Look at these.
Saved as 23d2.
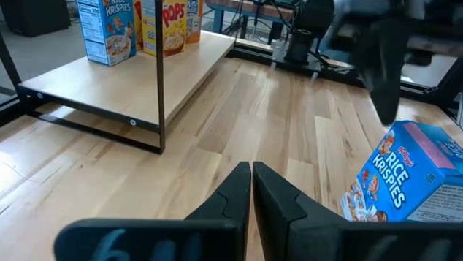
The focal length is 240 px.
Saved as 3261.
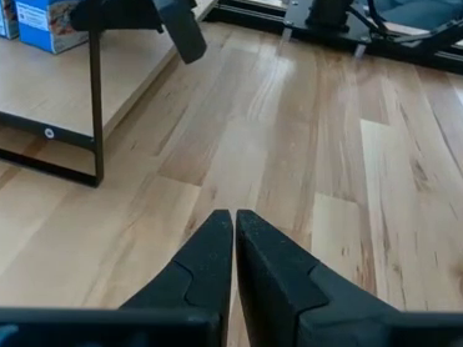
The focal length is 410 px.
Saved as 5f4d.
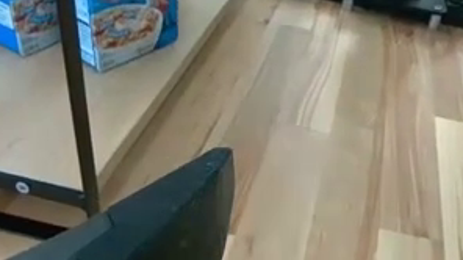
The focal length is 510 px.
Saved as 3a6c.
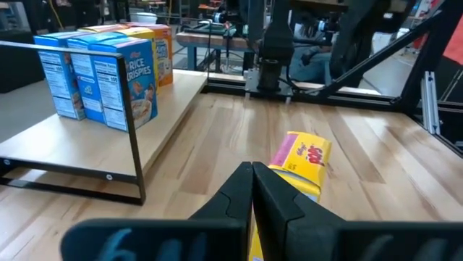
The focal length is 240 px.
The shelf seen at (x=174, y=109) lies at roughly 0.426 metres from the camera.
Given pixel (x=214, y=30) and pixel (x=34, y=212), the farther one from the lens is pixel (x=214, y=30).
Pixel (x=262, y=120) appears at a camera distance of 0.513 metres.
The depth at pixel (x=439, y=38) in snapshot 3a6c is 0.519 metres.
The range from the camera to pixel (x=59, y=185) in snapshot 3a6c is 0.301 metres.
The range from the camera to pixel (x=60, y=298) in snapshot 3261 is 0.220 metres.
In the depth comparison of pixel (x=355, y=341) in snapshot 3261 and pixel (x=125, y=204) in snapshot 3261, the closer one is pixel (x=355, y=341) in snapshot 3261.
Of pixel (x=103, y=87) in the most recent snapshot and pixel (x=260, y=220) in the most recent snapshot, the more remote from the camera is pixel (x=103, y=87) in the most recent snapshot.
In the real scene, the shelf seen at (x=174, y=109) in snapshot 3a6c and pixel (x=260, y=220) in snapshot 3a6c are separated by 0.367 metres, point to point.
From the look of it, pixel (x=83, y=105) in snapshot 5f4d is 0.249 metres from the camera.
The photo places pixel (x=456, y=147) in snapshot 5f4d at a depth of 0.394 metres.
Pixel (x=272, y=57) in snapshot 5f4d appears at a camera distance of 0.484 metres.
